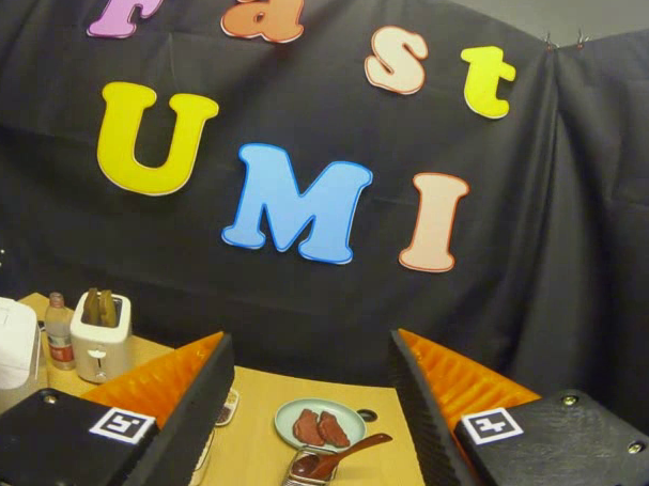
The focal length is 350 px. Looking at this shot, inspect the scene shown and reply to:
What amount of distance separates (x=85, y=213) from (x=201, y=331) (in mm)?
477

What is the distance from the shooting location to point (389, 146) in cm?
85.1

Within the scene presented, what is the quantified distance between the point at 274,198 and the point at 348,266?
0.896ft

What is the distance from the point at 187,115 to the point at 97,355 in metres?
0.654

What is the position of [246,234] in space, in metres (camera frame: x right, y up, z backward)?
(-0.193, 0.021, -0.838)

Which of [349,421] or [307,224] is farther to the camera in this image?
[307,224]

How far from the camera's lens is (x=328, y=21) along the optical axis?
0.769 metres

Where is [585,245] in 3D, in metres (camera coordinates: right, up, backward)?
(0.676, -0.038, -0.706)

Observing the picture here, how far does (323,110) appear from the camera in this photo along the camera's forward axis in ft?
2.653

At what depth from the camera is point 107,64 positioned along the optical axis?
65.3 centimetres

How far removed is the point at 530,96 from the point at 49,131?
1474 mm

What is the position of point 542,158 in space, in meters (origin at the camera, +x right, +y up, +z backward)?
(0.686, 0.269, -0.886)

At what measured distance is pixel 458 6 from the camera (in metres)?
0.829

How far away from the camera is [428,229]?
0.892 metres

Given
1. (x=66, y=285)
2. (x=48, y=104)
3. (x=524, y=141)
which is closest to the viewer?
(x=48, y=104)

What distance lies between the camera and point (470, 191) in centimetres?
90.1

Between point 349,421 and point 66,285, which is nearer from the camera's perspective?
point 349,421

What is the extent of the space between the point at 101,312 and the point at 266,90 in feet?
2.320

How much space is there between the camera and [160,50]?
0.685 meters

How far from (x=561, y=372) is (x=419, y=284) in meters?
0.495

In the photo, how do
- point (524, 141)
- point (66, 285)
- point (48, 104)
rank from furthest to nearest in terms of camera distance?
point (524, 141) → point (66, 285) → point (48, 104)

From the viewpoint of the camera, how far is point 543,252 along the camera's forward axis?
81.3 cm
